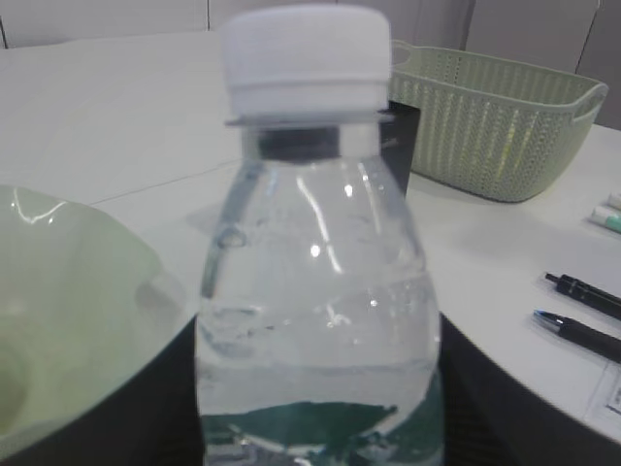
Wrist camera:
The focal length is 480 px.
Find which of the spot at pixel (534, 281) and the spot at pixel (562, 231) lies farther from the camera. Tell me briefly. The spot at pixel (562, 231) sits farther back.
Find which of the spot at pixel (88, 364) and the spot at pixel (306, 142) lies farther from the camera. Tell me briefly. The spot at pixel (88, 364) sits farther back.
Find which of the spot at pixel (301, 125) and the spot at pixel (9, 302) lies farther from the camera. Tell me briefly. The spot at pixel (9, 302) sits farther back.
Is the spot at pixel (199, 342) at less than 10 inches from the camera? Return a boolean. True
